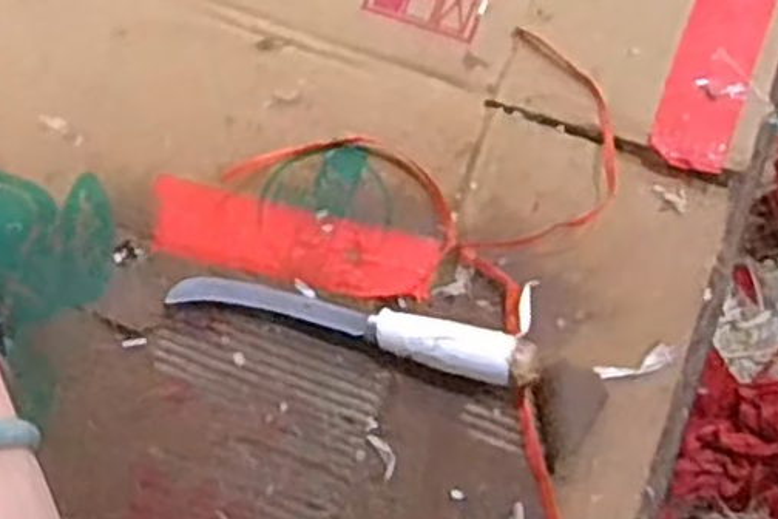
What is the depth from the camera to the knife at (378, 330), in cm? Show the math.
Edge pixels: (179, 282), (538, 371)
True size across the view ~ 20.4 cm
Size in pixels = sqrt((538 - 179)**2 + (371 - 282)**2) = 370 px
Focal length ~ 1030 px
Distance from the camera = focal length * true size / size in pixels = 1030 * 20.4 / 370 = 56.8 cm
